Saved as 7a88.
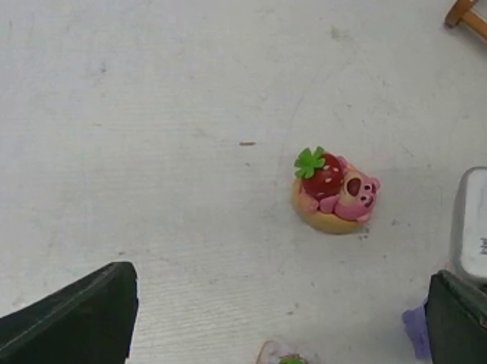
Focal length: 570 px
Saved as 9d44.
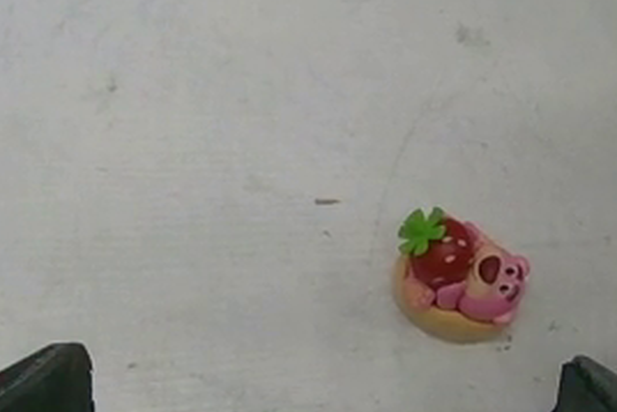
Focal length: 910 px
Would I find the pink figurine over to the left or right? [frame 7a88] right
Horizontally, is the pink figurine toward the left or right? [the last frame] right
